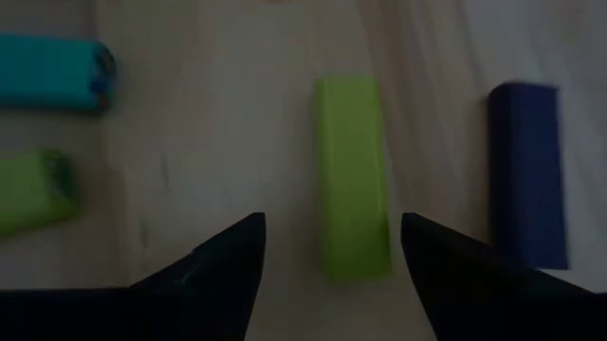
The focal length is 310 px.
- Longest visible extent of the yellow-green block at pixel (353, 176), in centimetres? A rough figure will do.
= 7
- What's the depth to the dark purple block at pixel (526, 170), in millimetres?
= 121
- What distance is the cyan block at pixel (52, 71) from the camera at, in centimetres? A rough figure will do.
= 11
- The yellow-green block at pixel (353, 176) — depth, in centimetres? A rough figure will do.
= 11
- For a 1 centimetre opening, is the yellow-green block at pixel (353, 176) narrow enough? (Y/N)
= N
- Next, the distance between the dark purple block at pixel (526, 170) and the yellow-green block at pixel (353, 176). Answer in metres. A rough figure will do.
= 0.07
